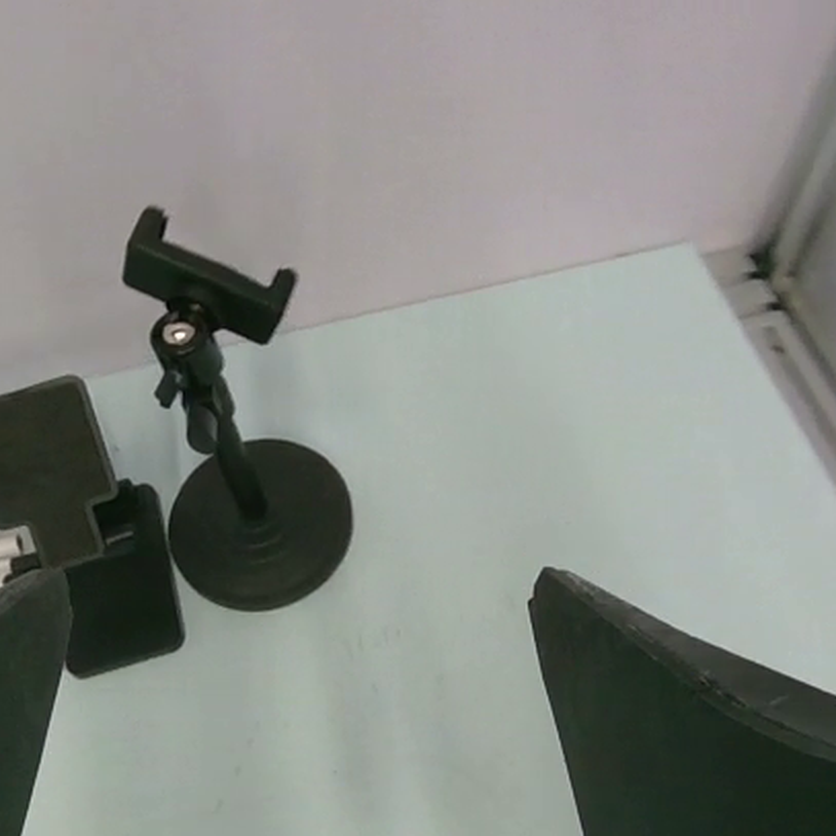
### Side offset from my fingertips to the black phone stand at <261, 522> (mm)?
left by 24 millimeters

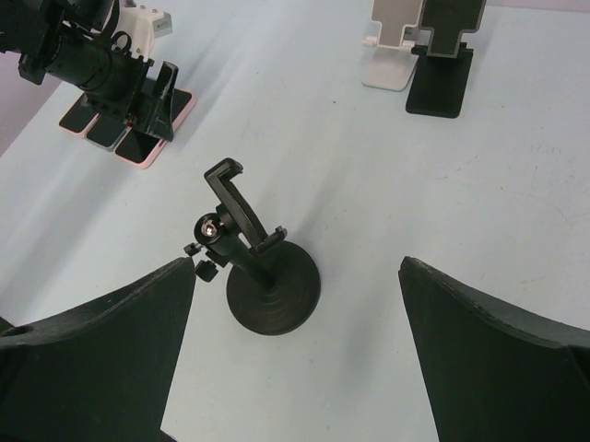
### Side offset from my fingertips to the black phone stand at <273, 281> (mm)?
left by 28 millimeters

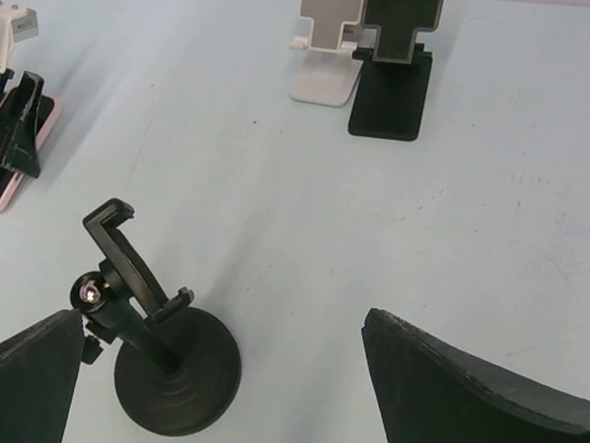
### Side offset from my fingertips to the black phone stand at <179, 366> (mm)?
left by 38 millimeters

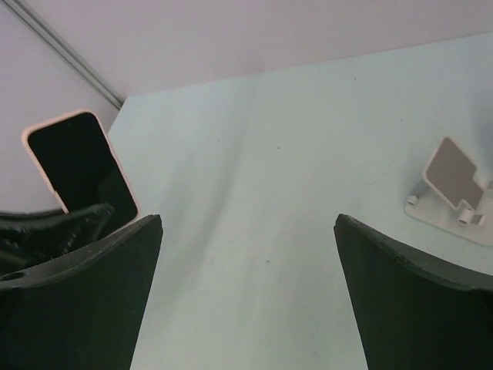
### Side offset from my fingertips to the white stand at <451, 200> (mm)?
right by 232 millimeters

